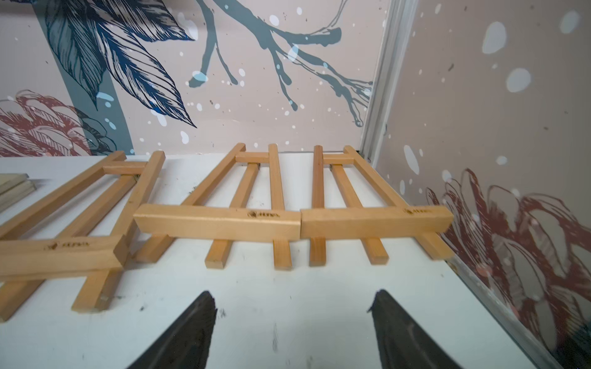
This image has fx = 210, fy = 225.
The surface at x=190, y=302 sits 20.7 centimetres from the camera.
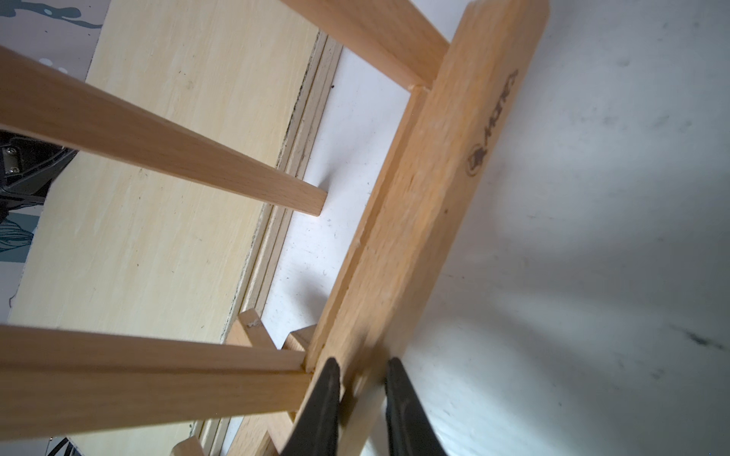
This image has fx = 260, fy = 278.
The surface at x=88, y=68 sits 48.7 centimetres from the camera.
